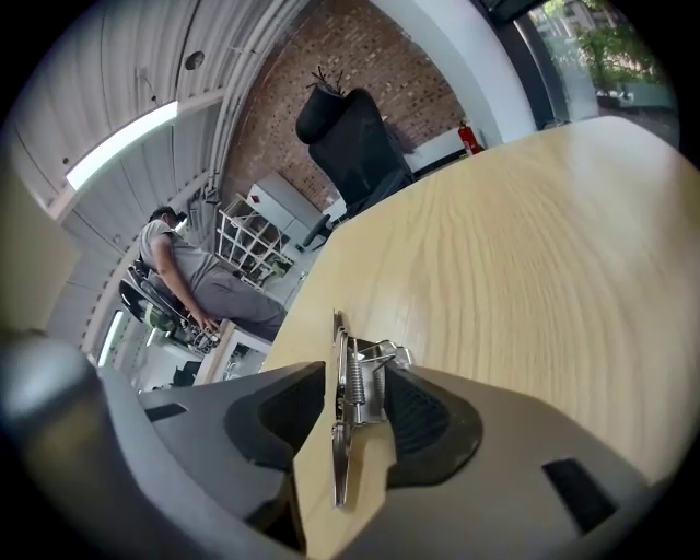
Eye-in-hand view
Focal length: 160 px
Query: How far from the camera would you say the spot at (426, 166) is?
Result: 178.0 centimeters
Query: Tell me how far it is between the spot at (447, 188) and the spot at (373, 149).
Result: 63.3 centimeters
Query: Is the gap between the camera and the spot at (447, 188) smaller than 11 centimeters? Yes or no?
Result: no
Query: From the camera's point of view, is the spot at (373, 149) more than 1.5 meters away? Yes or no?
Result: no
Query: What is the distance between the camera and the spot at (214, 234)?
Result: 384.6 centimeters
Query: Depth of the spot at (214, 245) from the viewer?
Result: 395.9 centimeters
